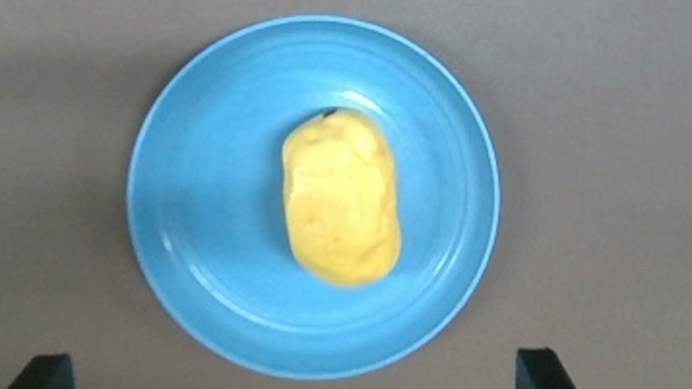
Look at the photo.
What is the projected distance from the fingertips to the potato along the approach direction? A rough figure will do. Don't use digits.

eight inches

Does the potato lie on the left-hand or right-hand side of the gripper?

right

